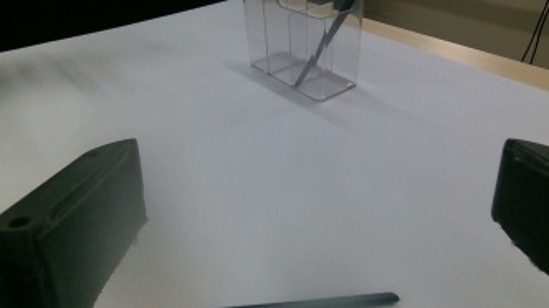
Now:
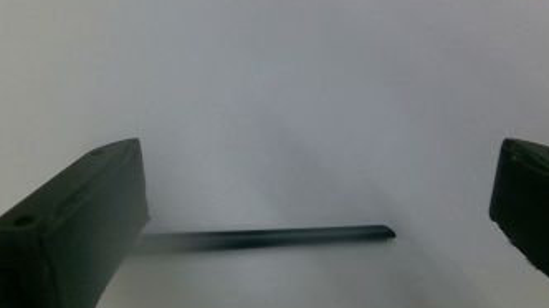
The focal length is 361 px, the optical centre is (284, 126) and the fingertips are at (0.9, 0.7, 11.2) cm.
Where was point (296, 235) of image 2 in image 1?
[304, 305]
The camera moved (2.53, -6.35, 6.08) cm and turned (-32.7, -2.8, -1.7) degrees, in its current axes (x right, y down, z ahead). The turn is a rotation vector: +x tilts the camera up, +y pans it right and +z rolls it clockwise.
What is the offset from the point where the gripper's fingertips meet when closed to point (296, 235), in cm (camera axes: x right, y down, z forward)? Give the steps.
In image 1: (304, 305)
Lens distortion: small
With the camera's turn undone = (304, 305) rotated by (32.7, 2.8, 1.7) degrees = (317, 87)
Parallax in y = 87 - 235 = -148 px
Pixels from centre = 87 - 126 = -39 px
Depth = (focal length * move down - pixels from centre * move ahead) / parallax = (361 * (-6.35) - (-39) * 6.08) / (-148) = (-2292.35 - (-237.12)) / (-148) = -2055.23 / (-148) = 13.9 cm
Right of the camera = (x - centre x) * depth / focal length = (296 - 284) * 13.9 / 361 = 0.5 cm
Down from the camera = (y - centre y) * depth / focal length = (235 - 126) * 13.9 / 361 = 4.2 cm
Offset = (right, down, depth) - fingertips = (0.5, 4.2, 13.9) - (0.9, 0.7, 11.2) = (-0.4, 3.5, 2.7) cm
Between the fingers? no
